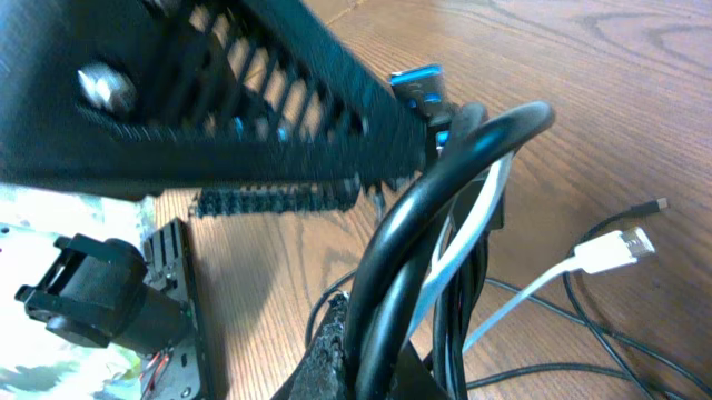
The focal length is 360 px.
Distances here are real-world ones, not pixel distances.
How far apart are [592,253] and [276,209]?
0.882 ft

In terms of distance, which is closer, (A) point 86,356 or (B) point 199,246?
(B) point 199,246

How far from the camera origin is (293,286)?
412mm

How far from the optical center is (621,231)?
302mm

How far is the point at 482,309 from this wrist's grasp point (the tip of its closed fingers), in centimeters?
25.1

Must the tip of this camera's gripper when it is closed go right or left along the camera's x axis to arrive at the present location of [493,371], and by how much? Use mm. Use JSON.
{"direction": "right", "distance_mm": 110}

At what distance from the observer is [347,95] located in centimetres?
8.0

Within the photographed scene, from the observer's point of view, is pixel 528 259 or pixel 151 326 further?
pixel 151 326

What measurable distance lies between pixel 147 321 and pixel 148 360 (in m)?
0.059

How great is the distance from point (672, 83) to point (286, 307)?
1.551 ft

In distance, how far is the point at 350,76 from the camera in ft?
0.266

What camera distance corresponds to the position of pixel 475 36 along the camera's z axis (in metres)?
0.578

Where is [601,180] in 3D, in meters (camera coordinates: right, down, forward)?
(0.235, -0.017, 0.339)

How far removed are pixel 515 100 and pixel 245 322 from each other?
0.421m

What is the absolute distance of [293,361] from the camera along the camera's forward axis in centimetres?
35.4

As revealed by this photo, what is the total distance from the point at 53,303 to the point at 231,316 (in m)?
0.174

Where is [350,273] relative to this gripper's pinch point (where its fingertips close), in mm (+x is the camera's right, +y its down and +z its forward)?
(-2, 46, 290)

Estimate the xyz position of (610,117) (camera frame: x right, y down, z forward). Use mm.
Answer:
(273, -86, 379)

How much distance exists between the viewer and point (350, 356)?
68 millimetres

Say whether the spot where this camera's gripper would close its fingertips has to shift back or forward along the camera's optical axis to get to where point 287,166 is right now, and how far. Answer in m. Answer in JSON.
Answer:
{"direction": "back", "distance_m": 0.019}

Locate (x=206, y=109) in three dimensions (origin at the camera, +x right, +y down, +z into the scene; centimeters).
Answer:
(-3.0, -1.8, 7.4)

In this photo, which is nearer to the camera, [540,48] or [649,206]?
[649,206]

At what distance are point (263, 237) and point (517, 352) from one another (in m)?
0.330

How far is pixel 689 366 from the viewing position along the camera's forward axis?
9.26 inches

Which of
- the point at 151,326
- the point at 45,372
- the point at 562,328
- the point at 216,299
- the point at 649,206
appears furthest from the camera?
the point at 45,372

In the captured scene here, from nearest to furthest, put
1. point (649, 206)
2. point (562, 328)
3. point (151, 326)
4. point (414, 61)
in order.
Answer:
1. point (562, 328)
2. point (649, 206)
3. point (151, 326)
4. point (414, 61)

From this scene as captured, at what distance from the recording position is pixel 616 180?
1.092 ft
